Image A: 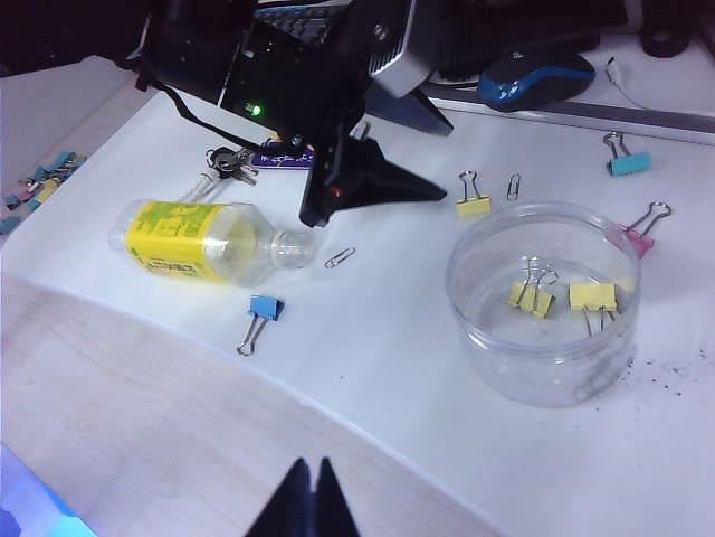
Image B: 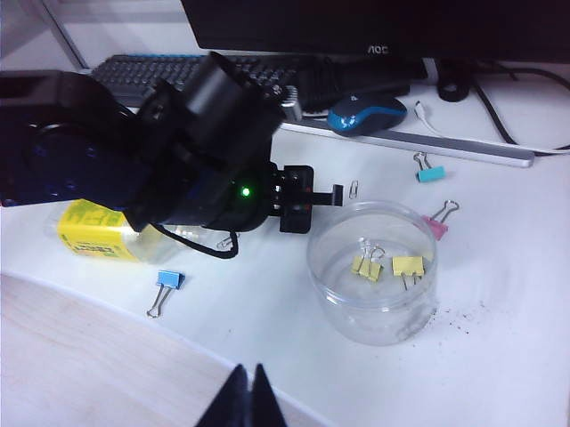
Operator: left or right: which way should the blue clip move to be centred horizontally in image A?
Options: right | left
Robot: left
